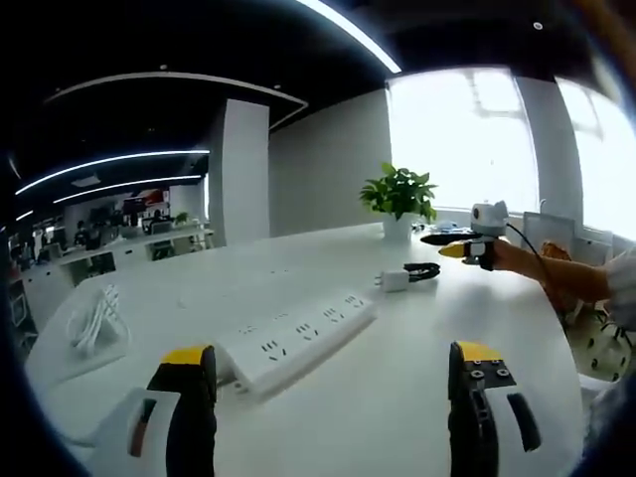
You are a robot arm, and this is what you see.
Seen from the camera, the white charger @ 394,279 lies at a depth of 37.0 centimeters.
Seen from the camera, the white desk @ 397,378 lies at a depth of 16.6 centimeters.
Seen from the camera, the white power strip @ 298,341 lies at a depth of 20.0 centimeters.
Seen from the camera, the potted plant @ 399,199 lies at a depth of 86.6 centimeters.
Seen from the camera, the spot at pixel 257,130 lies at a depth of 265.0 centimeters.
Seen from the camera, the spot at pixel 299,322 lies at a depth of 22.7 centimeters.
